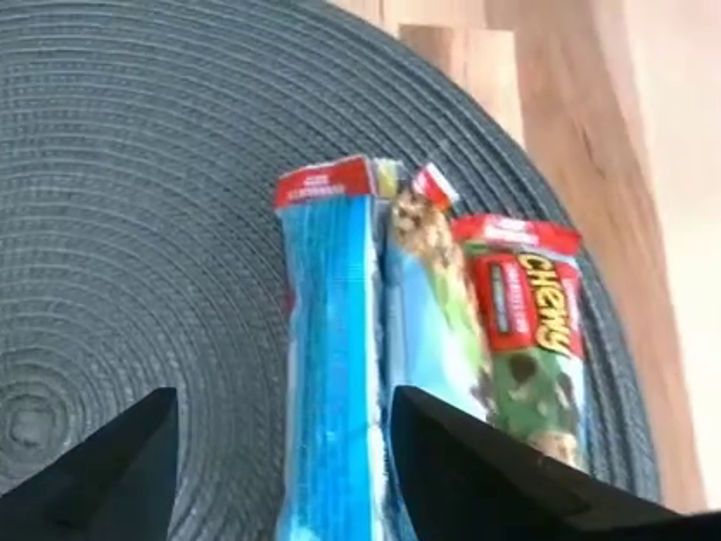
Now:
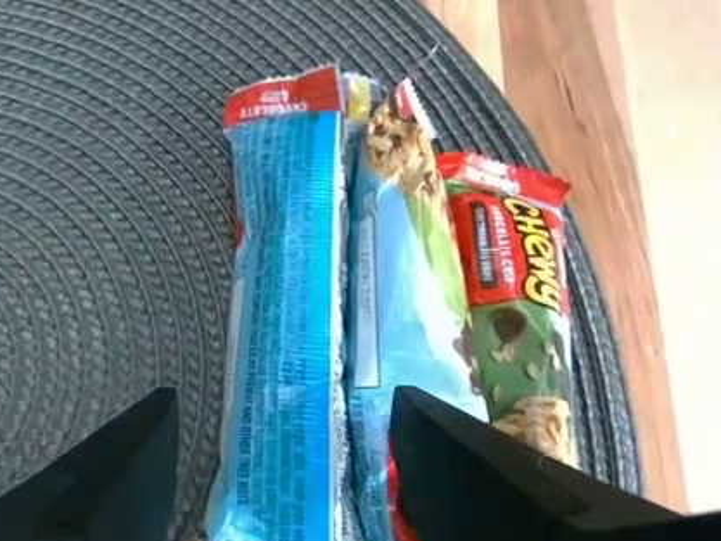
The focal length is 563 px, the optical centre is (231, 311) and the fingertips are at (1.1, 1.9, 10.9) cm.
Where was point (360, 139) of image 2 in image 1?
[387, 218]
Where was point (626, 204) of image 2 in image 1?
[645, 242]
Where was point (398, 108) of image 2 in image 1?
[417, 194]
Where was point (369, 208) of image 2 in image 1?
[396, 278]
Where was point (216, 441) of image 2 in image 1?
[282, 472]
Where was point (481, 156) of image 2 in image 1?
[500, 214]
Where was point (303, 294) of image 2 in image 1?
[344, 355]
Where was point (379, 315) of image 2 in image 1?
[408, 368]
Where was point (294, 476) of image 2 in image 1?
[342, 500]
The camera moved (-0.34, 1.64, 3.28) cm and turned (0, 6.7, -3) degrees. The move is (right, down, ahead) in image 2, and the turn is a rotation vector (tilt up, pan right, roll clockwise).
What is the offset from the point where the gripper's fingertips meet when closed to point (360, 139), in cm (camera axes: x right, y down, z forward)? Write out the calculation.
Same point in image 1: (387, 218)
Lens distortion: small
Without the rotation = (387, 218) rotated by (0, -6.7, 3) degrees = (323, 227)
Parallax in y = 227 - 139 = 88 px
Pixels from centre = 227 - 311 = -84 px
Depth = (focal length * move down - pixels from centre * move ahead) / parallax = (563 * 1.64 - (-84) * 3.28) / 88 = (923.32 - (-275.52)) / 88 = 1198.84 / 88 = 13.6 cm
Right of the camera = (x - centre x) * depth / focal length = (360 - 231) * 13.6 / 563 = 3.1 cm
Down from the camera = (y - centre y) * depth / focal length = (139 - 311) * 13.6 / 563 = -4.2 cm
From the fingertips = (right, down, depth) - fingertips = (3.1, -4.2, 13.6) - (1.1, 1.9, 10.9) = (2.0, -6.1, 2.7) cm
Would closing now pinch that exact spot? no
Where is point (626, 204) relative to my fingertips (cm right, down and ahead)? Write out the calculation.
Same point in image 1: (645, 242)
Lens distortion: small
Without the rotation = (645, 242) rotated by (0, -6.7, 3) degrees = (554, 266)
Parallax in x = 554 - 626 = -72 px
Pixels from centre = 554 - 231 = 323 px
Depth = (focal length * move right - pixels from centre * move ahead) / parallax = (563 * (-0.34) - 323 * 3.28) / (-72) = (-191.42 - 1059.44) / (-72) = -1250.86 / (-72) = 17.4 cm
Right of the camera: about 12.4 cm
Down from the camera: about -3.3 cm
From the fingertips = (right, down, depth) - fingertips = (12.4, -3.3, 17.4) - (1.1, 1.9, 10.9) = (11.3, -5.2, 6.5) cm
Would closing now pinch that exact spot? no
